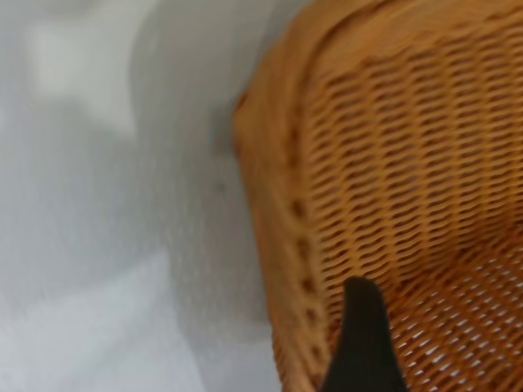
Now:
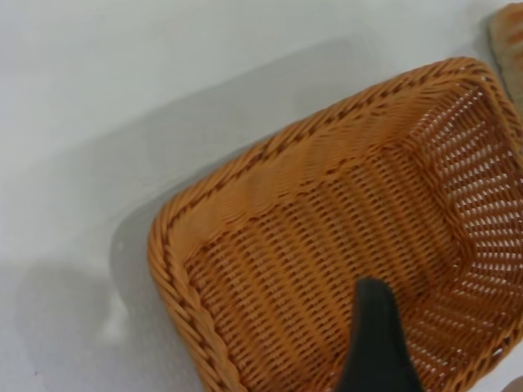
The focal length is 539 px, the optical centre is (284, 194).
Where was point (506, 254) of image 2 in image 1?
out of view
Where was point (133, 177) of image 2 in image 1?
out of view
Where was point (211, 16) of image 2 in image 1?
out of view
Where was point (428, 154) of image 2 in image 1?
out of view
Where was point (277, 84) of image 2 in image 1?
out of view
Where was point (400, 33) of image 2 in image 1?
out of view
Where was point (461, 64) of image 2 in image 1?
out of view
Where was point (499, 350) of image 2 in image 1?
out of view
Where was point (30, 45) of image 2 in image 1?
out of view
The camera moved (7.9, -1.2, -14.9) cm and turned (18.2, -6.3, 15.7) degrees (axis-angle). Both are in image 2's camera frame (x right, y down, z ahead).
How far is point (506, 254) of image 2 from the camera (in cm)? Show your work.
In image 1: out of view, so can't triangulate
Estimated depth ≈ 44.9 cm
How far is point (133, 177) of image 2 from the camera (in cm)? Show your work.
In image 1: out of view, so can't triangulate
Estimated depth ≈ 38.4 cm
